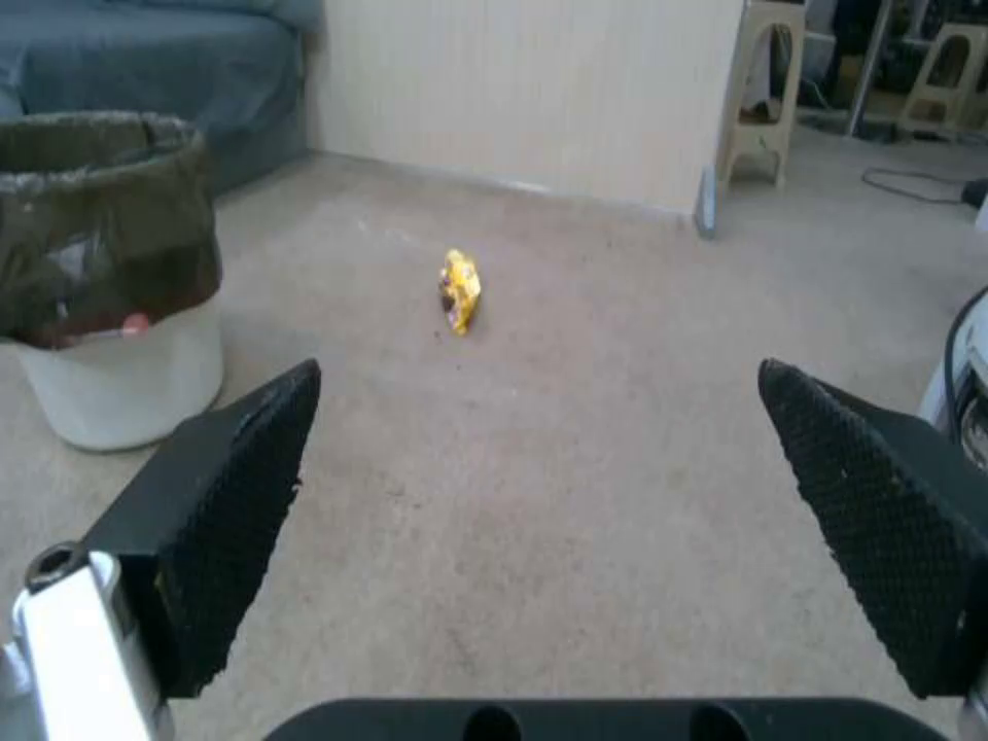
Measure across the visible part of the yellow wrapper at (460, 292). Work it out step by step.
True span ≈ 7.6 cm
Opposite edges: (439, 292), (480, 292)
Span in the image = 480 - 439 = 41 px
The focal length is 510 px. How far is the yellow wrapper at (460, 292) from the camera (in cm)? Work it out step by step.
Distance = focal length * true span / span in the image = 510 * 7.6 / 41 = 94.5 cm
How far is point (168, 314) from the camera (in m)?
0.566
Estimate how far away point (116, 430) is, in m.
0.595
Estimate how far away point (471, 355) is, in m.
0.814
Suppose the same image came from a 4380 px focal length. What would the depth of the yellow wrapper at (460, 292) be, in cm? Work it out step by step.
Distance = focal length * true span / span in the image = 4380 * 7.6 / 41 = 811.9 cm
